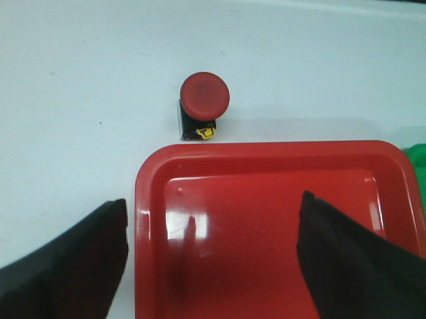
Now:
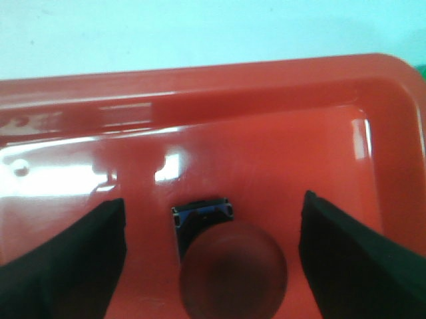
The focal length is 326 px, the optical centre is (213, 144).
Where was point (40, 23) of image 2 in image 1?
hidden
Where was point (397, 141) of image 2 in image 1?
[393, 193]
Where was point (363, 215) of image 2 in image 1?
hidden
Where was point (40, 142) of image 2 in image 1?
[187, 178]
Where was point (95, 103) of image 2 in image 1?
[225, 158]
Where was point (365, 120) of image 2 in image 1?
[373, 179]
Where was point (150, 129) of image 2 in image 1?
[244, 175]
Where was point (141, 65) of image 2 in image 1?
[240, 139]
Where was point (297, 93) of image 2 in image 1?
[331, 160]
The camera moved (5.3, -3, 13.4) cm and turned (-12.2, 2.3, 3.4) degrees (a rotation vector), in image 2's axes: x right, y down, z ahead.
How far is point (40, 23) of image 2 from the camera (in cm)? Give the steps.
Match in image 1: hidden, so can't triangulate
Estimated depth ≈ 17.6 cm
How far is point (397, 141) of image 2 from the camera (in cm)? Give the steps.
Match in image 1: (393, 193)
Lens distortion: small
Corrected for the turn = (393, 193) rotated by (12.2, -2.3, -3.4) degrees = (376, 113)
Parallax in y = 113 - 141 = -28 px
Pixels from centre = 113 - 144 = -31 px
Depth = (focal length * move down - pixels from centre * move ahead) / parallax = (326 * (-3) - (-31) * 13.4) / (-28) = (-978 - (-415.4)) / (-28) = -562.6 / (-28) = 20.1 cm
